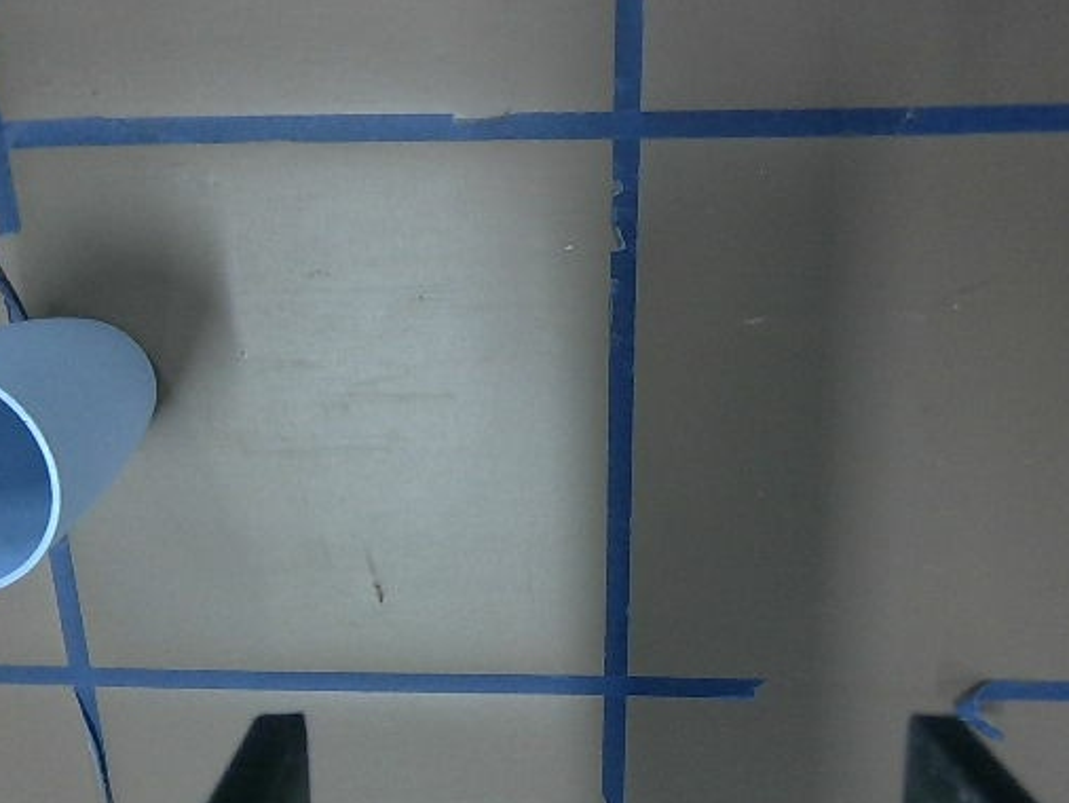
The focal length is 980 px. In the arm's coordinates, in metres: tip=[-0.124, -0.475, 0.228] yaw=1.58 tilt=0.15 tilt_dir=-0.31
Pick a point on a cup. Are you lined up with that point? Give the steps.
Cup: at (74, 413)
Going straight down, the gripper lands at: (585, 380)
Error right in the picture ≈ -0.167 m
Error up in the picture ≈ 0.012 m, ignoring height (the point only appears below the landing spot because of the viewpoint)
Picture right, in the arm's axes = (cos(yaw), sin(yaw)) = (cos(1.58), sin(1.58)) = (-0.009, 1.000)
Picture up, in the arm's axes = (-sin(yaw), cos(yaw)) = (-1.000, -0.009)
Move = error right × picture right + error up × picture up = -0.167 × (-0.009, 1.000) + 0.012 × (-1.000, -0.009) = (-0.010, -0.167) m
Goal = tip + move = (-0.124, -0.475) + (-0.010, -0.167) = (-0.134, -0.642) m
Distance to move = √((-0.010)² + (-0.167)²) = 0.167 m
Lined up (within 0.02 m)? 0.167 ≥ 0.02, so no
